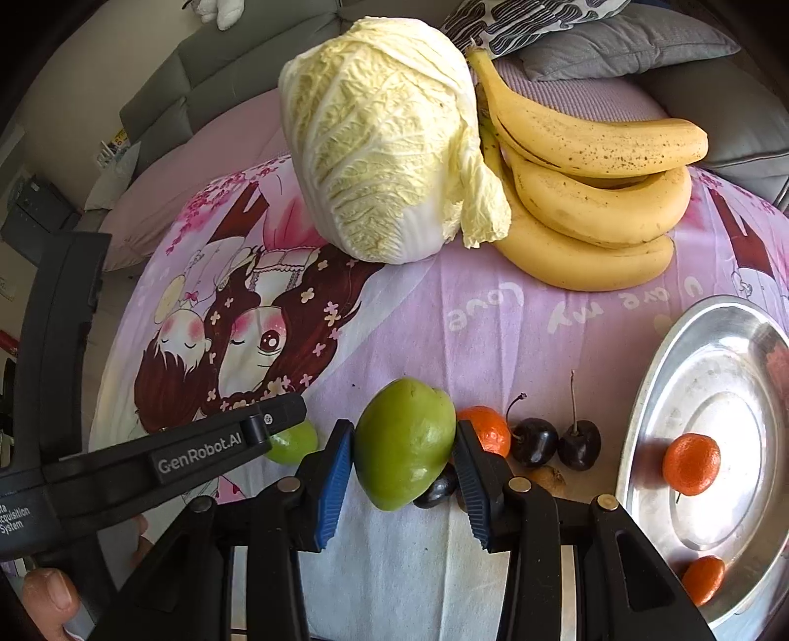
In this image, which is closer: the orange at 488,423 or the cabbage at 379,105? Use a full sentence.
Answer:
Between the cabbage at 379,105 and the orange at 488,423, the nearer to the camera turns out to be the cabbage.
In the real world, how wide is the pear-shaped green fruit at 404,439? No need to be exact. Use a full sentence.
Answer:
The breadth of the pear-shaped green fruit at 404,439 is about 37 mm.
The pear-shaped green fruit at 404,439 — depth? No need to be exact. Use a full sentence.
Answer:
The pear-shaped green fruit at 404,439 lies at roughly 105 mm from the camera.
